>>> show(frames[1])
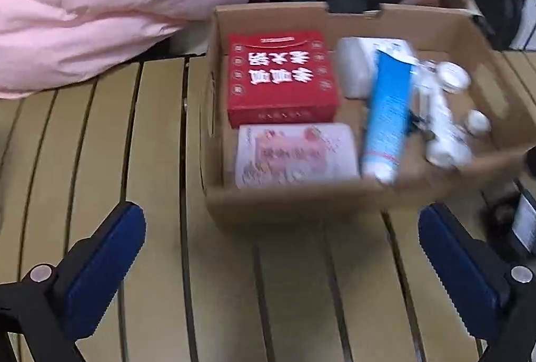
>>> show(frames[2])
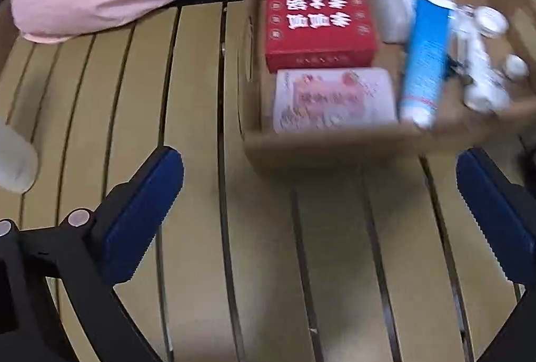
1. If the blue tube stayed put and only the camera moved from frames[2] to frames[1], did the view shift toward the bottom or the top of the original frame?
the top
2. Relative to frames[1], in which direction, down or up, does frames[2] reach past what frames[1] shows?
down
